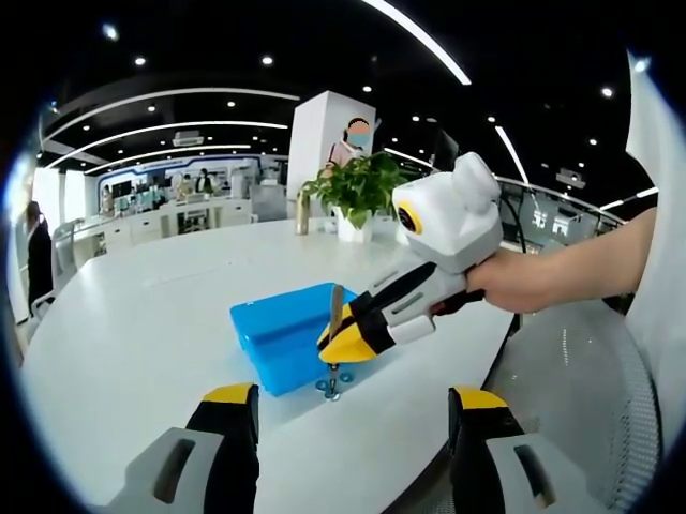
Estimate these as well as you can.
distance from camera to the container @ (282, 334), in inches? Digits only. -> 11.7
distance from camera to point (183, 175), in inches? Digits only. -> 143.8
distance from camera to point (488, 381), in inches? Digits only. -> 9.2
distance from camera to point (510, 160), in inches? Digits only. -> 124.8
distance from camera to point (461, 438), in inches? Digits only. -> 2.6
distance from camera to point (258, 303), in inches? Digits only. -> 10.8
